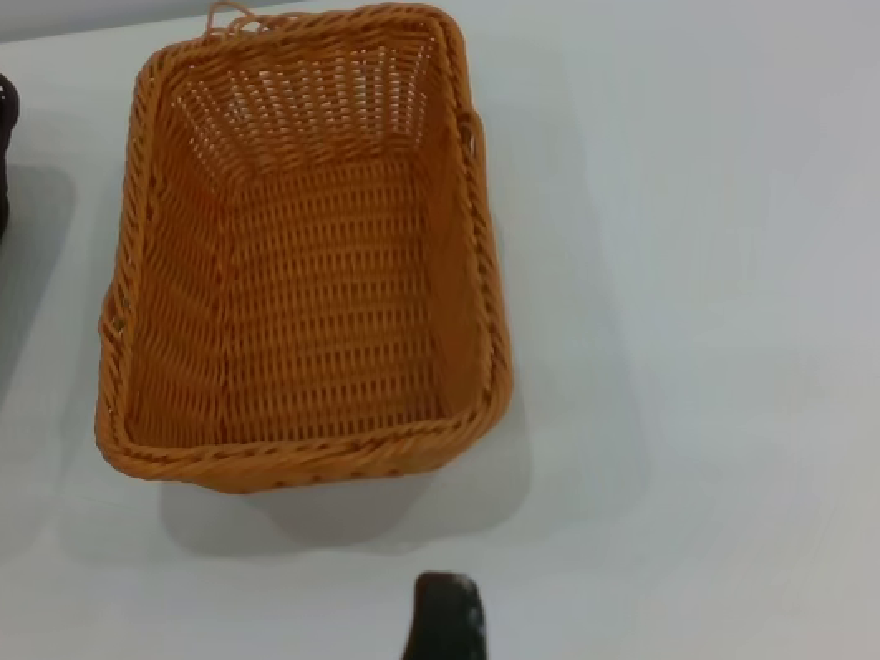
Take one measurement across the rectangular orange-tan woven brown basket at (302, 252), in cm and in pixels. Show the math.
True span ~ 19.7 cm
Opposite edges: (119, 252), (495, 244)
Span in the image = sqrt((495 - 119)**2 + (252 - 244)**2) = 376 px
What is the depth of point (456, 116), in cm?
54.5
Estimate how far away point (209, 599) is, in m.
0.512
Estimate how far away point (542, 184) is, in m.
0.624
